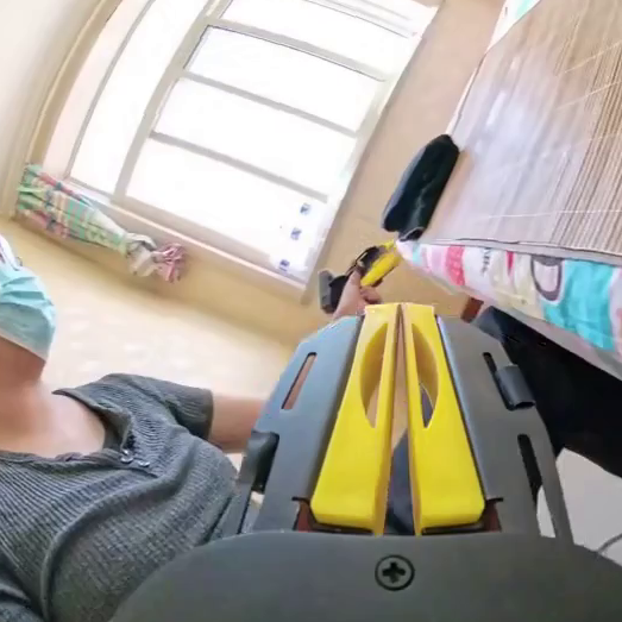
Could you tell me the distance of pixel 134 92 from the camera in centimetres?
207.2

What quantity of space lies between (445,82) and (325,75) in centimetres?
76.8

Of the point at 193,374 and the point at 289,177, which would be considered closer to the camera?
the point at 193,374

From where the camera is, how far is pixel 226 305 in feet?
6.754

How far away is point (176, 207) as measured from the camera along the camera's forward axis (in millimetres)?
2191

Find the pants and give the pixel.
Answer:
(421, 186)

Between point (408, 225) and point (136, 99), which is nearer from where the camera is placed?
point (408, 225)

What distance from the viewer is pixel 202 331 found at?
5.956 ft

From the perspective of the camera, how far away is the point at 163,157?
214.0cm

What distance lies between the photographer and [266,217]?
6.772 ft

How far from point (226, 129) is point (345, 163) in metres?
0.853

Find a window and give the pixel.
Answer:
(239, 114)

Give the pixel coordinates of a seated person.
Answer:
[61,483]

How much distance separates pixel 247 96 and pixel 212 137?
0.346m

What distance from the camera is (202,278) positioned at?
2.051m

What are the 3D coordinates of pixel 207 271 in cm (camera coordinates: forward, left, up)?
(203.8, 63.8, 23.6)

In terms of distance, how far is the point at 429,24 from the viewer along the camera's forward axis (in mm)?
1448

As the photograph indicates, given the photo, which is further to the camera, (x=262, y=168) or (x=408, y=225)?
(x=262, y=168)

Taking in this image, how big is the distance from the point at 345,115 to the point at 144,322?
164.2cm

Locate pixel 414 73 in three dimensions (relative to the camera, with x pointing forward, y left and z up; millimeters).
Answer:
(1546, -504, 1343)
